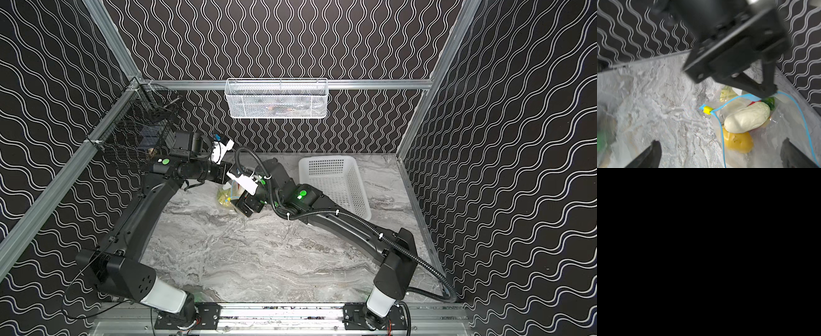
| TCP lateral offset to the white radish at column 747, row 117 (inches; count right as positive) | +2 |
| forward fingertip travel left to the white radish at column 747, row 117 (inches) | 5 |
